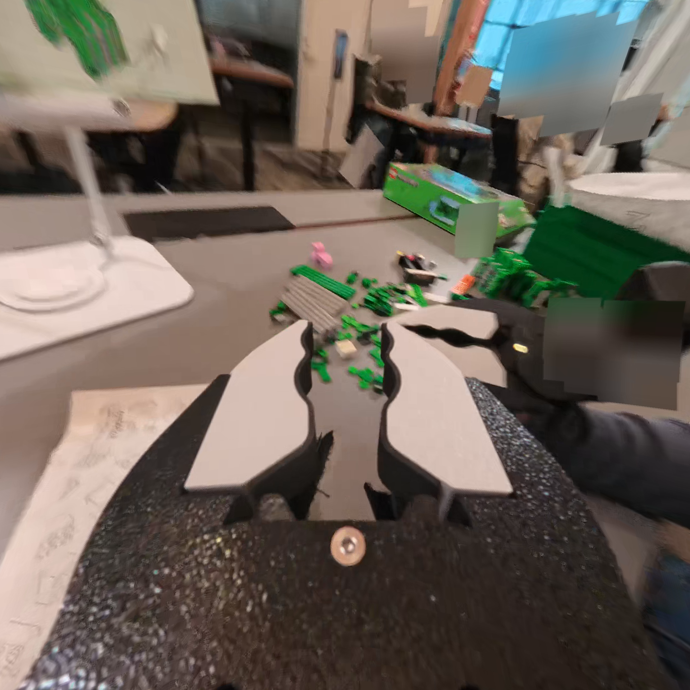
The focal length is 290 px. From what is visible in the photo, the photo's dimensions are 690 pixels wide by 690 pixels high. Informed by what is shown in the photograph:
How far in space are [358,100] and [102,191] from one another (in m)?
2.24

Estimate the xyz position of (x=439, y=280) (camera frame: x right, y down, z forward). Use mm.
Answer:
(162, -112, 499)

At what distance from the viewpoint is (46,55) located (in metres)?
0.21

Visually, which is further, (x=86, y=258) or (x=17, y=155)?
(x=17, y=155)

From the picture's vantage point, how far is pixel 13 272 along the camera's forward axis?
0.31 metres

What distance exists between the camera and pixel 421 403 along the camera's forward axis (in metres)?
0.08

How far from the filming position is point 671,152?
442.0 cm

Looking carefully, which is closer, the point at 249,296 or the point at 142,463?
the point at 142,463

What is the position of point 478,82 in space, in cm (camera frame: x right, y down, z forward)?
(103.3, -203.4, 224.6)

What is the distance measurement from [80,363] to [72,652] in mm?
289

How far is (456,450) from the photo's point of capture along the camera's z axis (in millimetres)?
70

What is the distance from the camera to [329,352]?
0.32 m

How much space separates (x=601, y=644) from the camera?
40mm

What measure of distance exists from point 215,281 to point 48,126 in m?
0.18

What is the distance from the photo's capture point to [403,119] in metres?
2.21

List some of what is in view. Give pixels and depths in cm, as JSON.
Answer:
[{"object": "grey table", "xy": [209, 329], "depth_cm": 31.3}]

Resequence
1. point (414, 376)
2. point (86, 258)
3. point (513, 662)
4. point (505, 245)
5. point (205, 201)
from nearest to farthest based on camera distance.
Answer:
1. point (513, 662)
2. point (414, 376)
3. point (86, 258)
4. point (205, 201)
5. point (505, 245)

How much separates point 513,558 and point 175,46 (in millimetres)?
448
